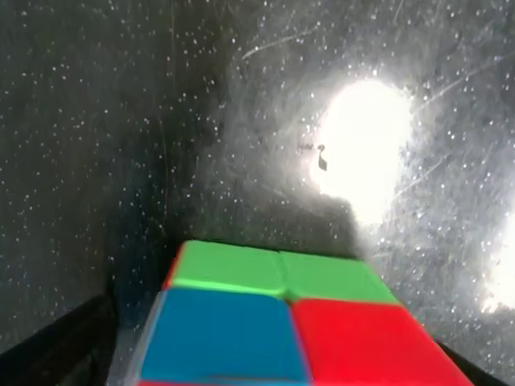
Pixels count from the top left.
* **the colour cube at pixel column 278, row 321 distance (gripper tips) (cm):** 3.7
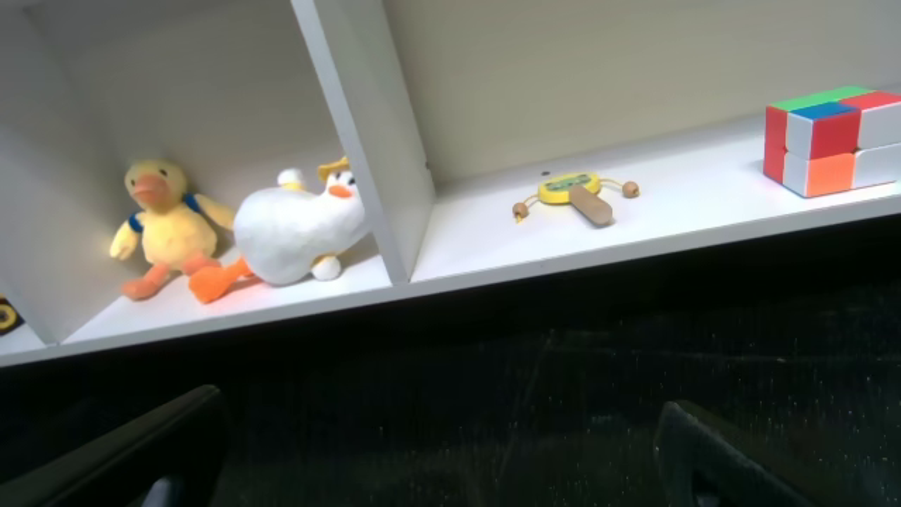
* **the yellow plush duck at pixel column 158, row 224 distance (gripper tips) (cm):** 42.7
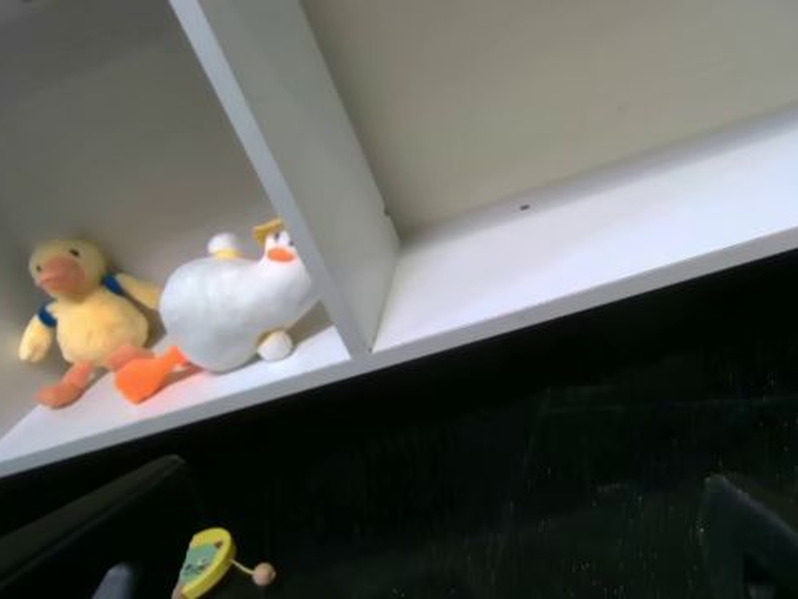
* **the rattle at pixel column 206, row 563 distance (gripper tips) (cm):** 29.9
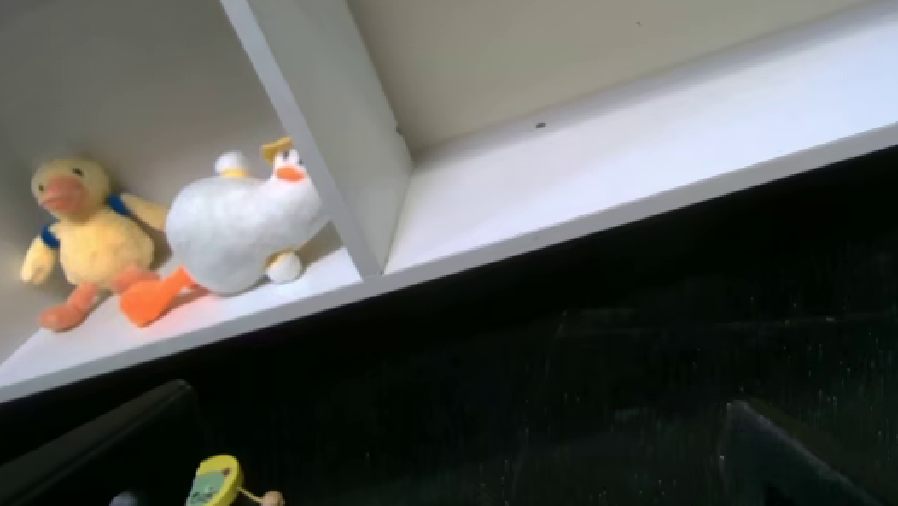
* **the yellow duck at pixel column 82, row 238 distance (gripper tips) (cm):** 43.7
